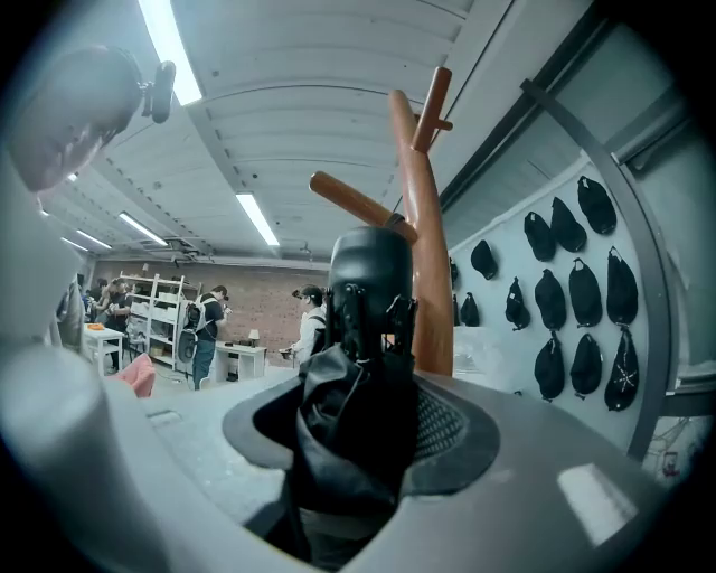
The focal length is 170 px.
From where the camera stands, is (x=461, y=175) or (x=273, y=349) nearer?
(x=461, y=175)

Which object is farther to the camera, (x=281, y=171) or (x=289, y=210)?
(x=289, y=210)

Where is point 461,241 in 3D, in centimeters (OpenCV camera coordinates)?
(89.6, -39.7, 130.3)

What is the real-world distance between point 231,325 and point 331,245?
274.5 cm

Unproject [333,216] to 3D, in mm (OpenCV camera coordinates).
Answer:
(-347, -1038, 2371)

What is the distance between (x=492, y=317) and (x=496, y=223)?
0.60 meters

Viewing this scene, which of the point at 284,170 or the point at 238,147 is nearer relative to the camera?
the point at 238,147

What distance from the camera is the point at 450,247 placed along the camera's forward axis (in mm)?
1463

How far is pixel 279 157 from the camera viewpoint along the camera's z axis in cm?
134.9

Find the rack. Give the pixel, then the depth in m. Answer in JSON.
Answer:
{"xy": [423, 212], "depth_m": 0.118}

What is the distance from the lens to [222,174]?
1.24 metres

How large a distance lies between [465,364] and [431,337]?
401 mm

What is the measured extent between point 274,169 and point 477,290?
7.204 feet

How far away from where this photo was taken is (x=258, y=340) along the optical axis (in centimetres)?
312.3

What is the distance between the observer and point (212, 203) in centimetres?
185.8

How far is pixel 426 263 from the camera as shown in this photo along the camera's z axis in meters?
0.11

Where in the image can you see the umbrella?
(365, 381)

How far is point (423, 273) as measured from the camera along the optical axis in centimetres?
11.2

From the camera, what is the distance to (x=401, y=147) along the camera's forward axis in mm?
147
